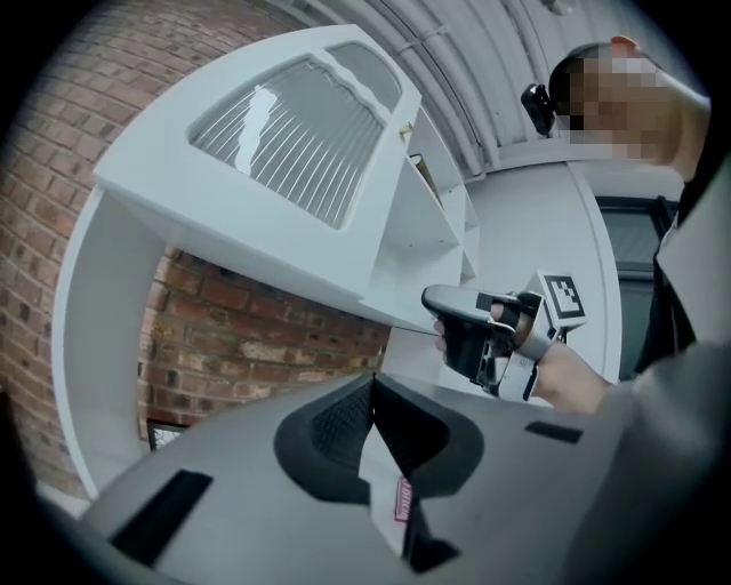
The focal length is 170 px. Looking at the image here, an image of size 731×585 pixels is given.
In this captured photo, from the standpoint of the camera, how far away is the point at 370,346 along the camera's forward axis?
70.0 cm

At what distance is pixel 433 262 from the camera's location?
0.609 metres

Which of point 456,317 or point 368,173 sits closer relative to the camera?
point 456,317

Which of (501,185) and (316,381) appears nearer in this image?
(316,381)

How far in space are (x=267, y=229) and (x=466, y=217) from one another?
950 millimetres

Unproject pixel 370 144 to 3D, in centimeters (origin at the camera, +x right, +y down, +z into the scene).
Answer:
(0.2, -22.7, 21.9)

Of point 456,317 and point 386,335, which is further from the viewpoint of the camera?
point 386,335

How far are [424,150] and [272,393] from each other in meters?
0.974

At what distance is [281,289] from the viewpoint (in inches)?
16.93

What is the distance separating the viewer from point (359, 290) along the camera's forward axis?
0.210 meters

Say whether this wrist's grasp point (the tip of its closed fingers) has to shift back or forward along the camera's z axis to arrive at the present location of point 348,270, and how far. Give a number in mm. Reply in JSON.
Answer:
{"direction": "forward", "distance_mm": 88}

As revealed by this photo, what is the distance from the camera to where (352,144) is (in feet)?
0.652

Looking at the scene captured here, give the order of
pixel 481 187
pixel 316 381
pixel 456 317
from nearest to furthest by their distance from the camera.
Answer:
pixel 456 317, pixel 316 381, pixel 481 187

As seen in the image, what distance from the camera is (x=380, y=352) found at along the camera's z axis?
2.463ft

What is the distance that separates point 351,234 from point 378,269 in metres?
0.416

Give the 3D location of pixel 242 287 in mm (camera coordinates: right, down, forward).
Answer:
(-310, -9, 367)

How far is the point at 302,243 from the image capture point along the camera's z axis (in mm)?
158

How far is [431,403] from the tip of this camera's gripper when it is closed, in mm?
50

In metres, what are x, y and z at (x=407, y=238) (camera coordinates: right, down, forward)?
(0.141, -0.197, 0.619)

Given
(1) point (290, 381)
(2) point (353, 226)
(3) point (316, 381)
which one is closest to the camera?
(2) point (353, 226)

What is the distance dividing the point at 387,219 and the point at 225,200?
1.633 feet

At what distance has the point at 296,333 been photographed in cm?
47.5

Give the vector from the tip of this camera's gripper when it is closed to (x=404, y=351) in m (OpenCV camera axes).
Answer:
(0.118, 0.161, 0.477)

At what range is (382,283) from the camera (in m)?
0.626

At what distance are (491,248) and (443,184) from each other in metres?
0.684

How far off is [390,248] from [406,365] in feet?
1.419

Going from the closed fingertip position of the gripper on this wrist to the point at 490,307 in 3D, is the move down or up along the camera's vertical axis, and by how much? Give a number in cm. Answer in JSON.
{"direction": "up", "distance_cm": 3.6}
